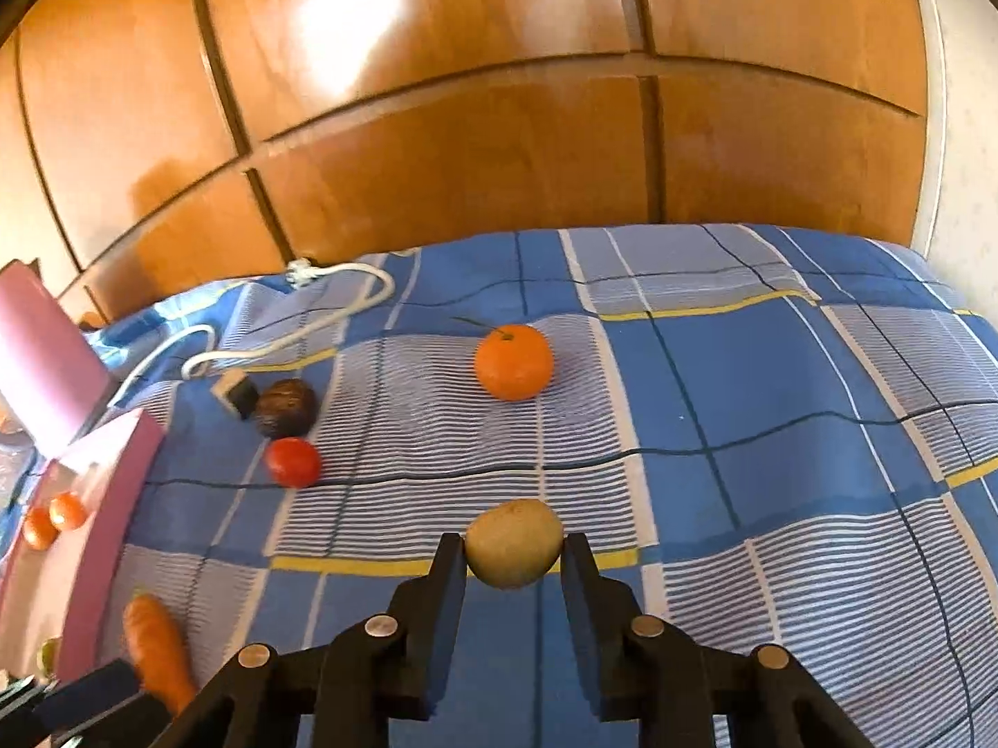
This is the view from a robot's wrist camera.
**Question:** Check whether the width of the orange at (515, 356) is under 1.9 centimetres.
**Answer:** No

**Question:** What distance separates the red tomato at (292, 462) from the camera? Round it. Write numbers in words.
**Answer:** Nineteen centimetres

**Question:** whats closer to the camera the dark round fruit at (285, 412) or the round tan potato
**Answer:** The round tan potato

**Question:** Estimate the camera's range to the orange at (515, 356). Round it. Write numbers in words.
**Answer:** Twenty centimetres

